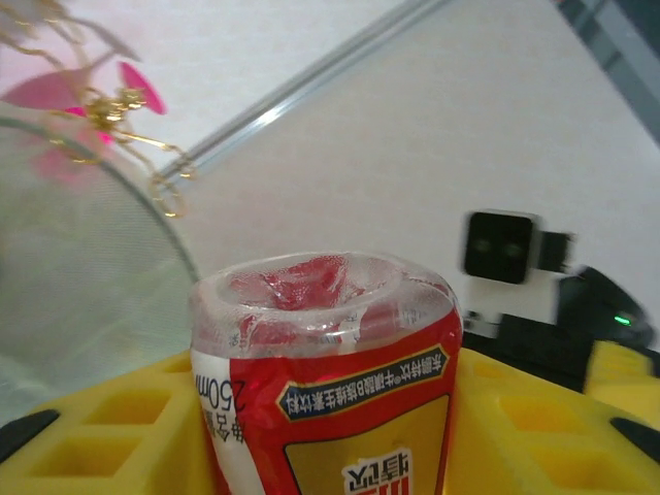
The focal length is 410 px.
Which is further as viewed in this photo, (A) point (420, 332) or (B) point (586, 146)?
(B) point (586, 146)

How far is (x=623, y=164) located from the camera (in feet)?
2.20

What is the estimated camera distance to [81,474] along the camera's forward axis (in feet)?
0.20

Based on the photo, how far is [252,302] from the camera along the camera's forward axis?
0.303 feet

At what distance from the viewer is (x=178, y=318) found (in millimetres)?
427

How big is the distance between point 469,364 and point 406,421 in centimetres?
2.0

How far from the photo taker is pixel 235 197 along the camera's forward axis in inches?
32.78

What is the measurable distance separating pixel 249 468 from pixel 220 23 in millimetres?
621

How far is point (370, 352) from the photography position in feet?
0.22

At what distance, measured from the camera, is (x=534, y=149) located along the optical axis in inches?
27.70

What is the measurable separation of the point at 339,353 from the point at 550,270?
0.22m

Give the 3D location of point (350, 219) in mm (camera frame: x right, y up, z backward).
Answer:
(41, 51, -775)

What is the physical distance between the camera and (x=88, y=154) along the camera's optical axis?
0.36 m

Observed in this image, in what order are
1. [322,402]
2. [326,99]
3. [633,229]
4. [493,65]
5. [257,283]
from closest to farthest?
[322,402]
[257,283]
[633,229]
[493,65]
[326,99]

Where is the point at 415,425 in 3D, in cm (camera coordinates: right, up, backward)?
(1.6, -3.3, -7.3)

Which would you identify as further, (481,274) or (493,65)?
(493,65)

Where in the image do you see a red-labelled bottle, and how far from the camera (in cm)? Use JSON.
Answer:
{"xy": [340, 382], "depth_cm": 6.6}

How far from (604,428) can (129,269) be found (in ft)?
1.49
